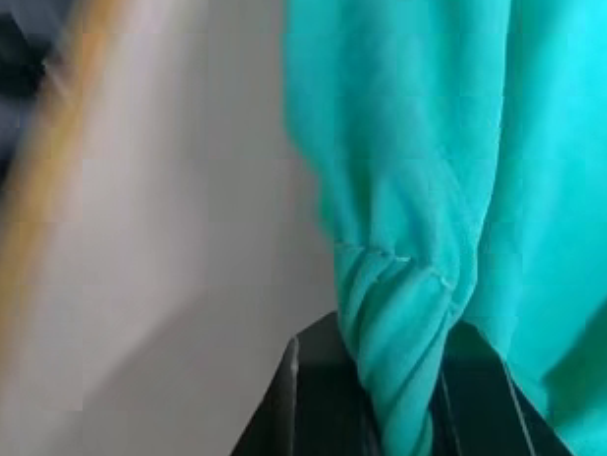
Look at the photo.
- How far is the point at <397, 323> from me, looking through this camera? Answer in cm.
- about 7.2 cm
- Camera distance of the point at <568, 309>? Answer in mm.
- about 105 mm
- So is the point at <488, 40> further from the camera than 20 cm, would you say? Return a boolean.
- false
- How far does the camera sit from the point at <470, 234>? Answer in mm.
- about 82 mm
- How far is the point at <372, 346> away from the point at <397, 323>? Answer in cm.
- about 0.3 cm
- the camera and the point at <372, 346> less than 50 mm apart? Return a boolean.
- false
